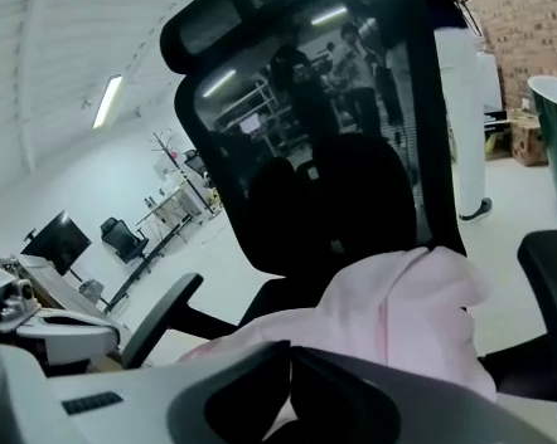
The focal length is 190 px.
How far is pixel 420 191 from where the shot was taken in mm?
236

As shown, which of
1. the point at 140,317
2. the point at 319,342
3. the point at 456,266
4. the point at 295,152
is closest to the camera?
the point at 456,266

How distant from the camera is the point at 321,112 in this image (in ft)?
0.893

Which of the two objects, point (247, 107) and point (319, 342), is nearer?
point (319, 342)

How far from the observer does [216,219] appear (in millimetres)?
3074

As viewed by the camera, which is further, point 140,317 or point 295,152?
point 140,317

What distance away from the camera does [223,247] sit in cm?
207.4

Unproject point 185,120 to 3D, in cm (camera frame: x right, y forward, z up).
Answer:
(-22.1, 41.4, 24.6)

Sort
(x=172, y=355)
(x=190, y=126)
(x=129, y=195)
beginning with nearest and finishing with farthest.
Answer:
(x=190, y=126) → (x=172, y=355) → (x=129, y=195)

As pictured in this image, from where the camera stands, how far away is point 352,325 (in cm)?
24.7

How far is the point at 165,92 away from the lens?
3.973 metres

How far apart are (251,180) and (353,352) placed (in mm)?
356

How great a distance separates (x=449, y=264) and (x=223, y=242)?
7.131 ft

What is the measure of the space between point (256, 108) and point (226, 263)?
1.601 m

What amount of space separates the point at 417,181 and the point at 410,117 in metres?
0.090

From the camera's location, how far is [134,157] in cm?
352.3

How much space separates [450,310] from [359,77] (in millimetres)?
323

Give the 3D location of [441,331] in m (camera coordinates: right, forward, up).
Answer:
(0.185, 0.150, -0.120)

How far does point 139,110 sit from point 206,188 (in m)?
2.692

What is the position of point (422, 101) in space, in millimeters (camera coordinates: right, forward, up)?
(180, 188, 162)

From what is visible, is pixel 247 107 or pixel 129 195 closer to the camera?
pixel 247 107

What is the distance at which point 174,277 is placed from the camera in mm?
2120

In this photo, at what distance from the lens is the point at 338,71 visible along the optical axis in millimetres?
233
